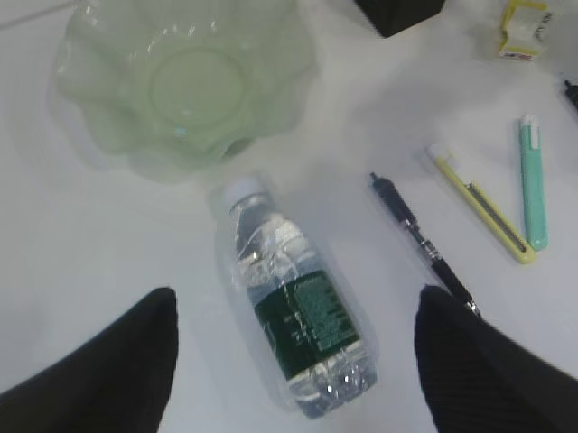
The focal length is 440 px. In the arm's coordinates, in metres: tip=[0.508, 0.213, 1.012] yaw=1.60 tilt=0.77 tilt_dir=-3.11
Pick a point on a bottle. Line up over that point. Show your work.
Bottle: pixel (318, 346)
Where the gripper would land: (291, 362)
Error right in the image ≈ 0.017 m
Error up in the image ≈ 0.009 m
Image right, in the arm's axes = (cos(yaw), sin(yaw)) = (cos(1.60), sin(1.60)) = (-0.029, 1.000)
Image up, in the arm's axes = (-sin(yaw), cos(yaw)) = (-1.000, -0.029)
Move = error right * image right + error up * image up = 0.017 * (-0.029, 1.000) + 0.009 * (-1.000, -0.029) = (-0.009, 0.017) m
Goal = tip + move = (0.508, 0.213) + (-0.009, 0.017) = (0.499, 0.230) m
Distance to move = sqrt((-0.009)^2 + 0.017^2) = 0.019 m
Lined up before the move (within 0.02 m)? 0.019 < 0.02, so yes
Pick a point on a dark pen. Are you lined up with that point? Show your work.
Dark pen: pixel (384, 187)
Where the gripper would land: (291, 362)
Error right in the image ≈ 0.079 m
Error up in the image ≈ 0.147 m
Image right, in the arm's axes = (cos(yaw), sin(yaw)) = (cos(1.60), sin(1.60)) = (-0.029, 1.000)
Image up, in the arm's axes = (-sin(yaw), cos(yaw)) = (-1.000, -0.029)
Move = error right * image right + error up * image up = 0.079 * (-0.029, 1.000) + 0.147 * (-1.000, -0.029) = (-0.149, 0.075) m
Goal = tip + move = (0.508, 0.213) + (-0.149, 0.075) = (0.359, 0.288) m
Distance to move = sqrt((-0.149)^2 + 0.075^2) = 0.167 m
Lined up (within 0.02 m)? 0.167 >= 0.02, so no
